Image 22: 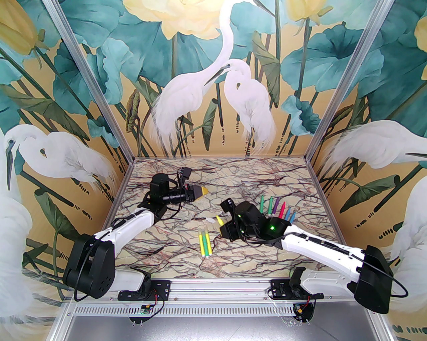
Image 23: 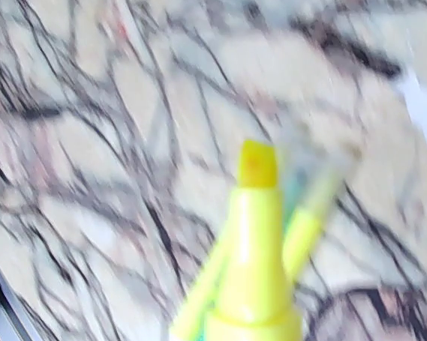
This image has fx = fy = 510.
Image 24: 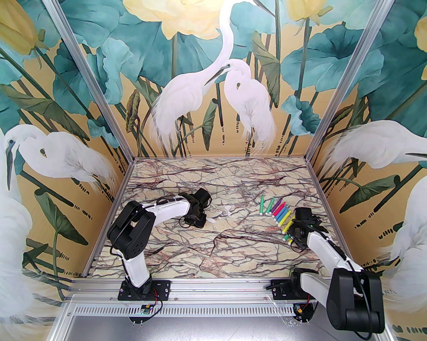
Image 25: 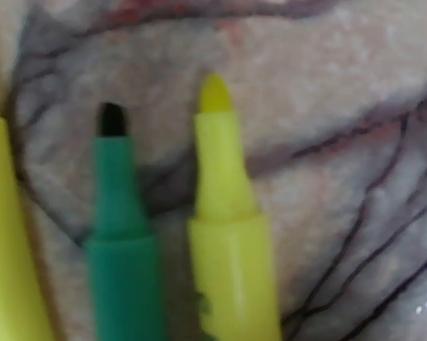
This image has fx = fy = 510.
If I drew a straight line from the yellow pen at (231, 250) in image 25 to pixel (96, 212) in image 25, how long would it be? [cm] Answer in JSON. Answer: {"value_cm": 2.8}
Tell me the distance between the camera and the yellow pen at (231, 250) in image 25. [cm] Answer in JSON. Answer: {"value_cm": 8.9}
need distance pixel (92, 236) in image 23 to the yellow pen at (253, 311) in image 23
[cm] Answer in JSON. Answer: {"value_cm": 26.7}
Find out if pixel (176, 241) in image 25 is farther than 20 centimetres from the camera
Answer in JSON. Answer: {"value": false}
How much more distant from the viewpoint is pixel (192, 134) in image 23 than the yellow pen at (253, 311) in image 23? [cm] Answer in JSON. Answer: {"value_cm": 23.5}
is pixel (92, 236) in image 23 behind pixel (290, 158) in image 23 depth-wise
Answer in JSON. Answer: {"value": true}
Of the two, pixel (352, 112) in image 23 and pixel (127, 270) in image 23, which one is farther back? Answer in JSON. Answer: {"value": "pixel (127, 270) in image 23"}
